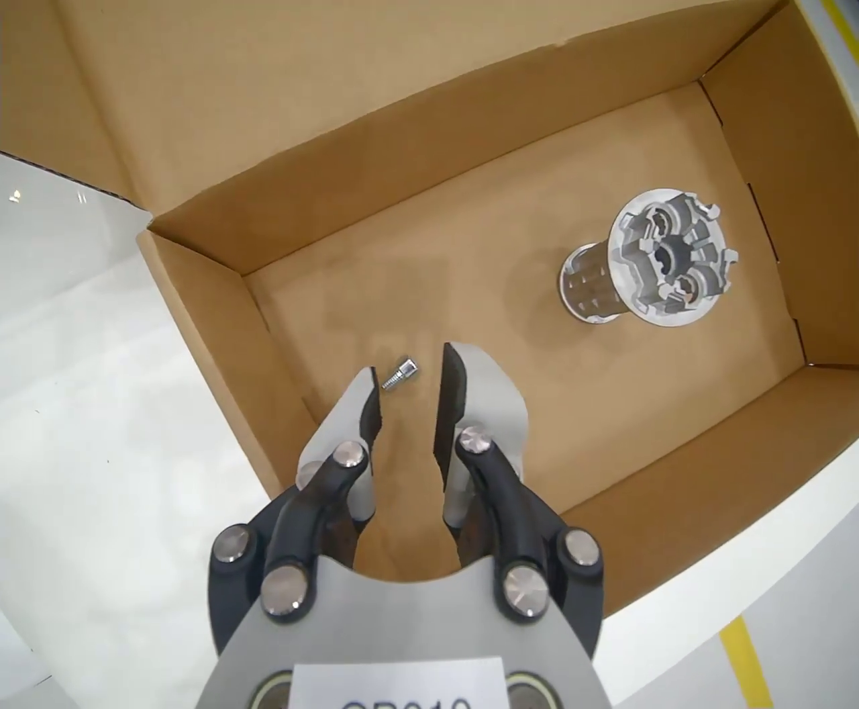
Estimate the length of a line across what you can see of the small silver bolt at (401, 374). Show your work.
Actual size: about 2.1 cm
Endpoints: (386, 390), (414, 362)
Apparent size = sqrt((414 - 386)^2 + (390 - 362)^2) = 40 px
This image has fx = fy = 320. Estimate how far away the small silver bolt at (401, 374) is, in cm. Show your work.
Depth = focal length * actual size / apparent size = 320 * 2.1 / 40 = 16.8 cm
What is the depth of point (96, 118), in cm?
9.3
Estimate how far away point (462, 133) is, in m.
0.137
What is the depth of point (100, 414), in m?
0.167
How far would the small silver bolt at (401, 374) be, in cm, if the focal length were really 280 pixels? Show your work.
Depth = focal length * actual size / apparent size = 280 * 2.1 / 40 = 14.7 cm
